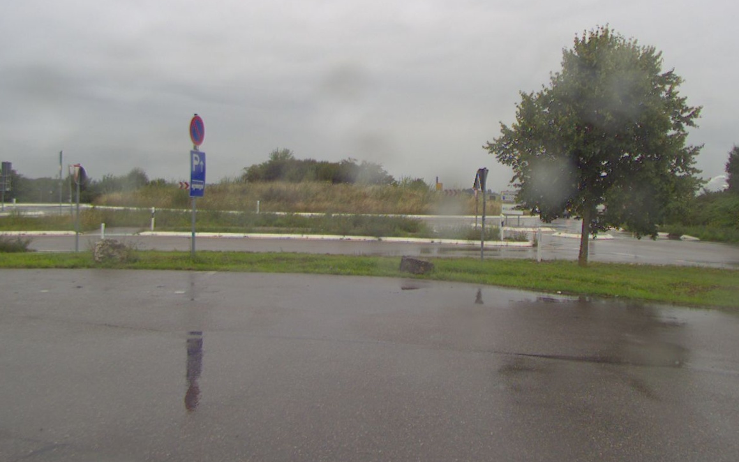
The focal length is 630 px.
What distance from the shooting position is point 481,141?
16.3 m

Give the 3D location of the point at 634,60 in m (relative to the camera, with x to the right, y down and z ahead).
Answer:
(5.96, -3.69, 14.18)

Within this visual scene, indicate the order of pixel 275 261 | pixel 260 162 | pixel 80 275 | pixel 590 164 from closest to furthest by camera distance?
1. pixel 80 275
2. pixel 275 261
3. pixel 590 164
4. pixel 260 162

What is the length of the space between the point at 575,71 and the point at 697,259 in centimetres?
814

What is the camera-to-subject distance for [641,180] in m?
14.5

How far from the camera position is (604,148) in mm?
15311

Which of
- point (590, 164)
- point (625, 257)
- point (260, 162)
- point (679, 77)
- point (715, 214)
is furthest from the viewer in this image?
point (260, 162)

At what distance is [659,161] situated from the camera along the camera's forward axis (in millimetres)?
14853

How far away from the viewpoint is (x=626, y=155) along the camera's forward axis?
52.6 feet

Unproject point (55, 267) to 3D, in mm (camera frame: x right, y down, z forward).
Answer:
(-5418, 591, 10756)

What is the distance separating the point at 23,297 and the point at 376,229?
22232 millimetres

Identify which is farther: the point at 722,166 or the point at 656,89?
the point at 722,166

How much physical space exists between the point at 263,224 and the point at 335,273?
779 inches

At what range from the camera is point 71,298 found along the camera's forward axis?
7.84 meters

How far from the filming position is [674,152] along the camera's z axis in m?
15.1

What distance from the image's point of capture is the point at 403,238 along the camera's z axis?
28.9 meters

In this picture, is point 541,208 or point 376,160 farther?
point 376,160

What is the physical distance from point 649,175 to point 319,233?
17.6 meters

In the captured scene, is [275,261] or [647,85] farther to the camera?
[647,85]

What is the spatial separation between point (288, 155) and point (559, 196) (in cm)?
5122

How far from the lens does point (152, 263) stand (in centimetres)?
1130

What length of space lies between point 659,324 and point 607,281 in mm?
4363

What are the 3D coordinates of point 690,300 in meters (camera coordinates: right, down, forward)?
(4.88, 1.00, 9.77)
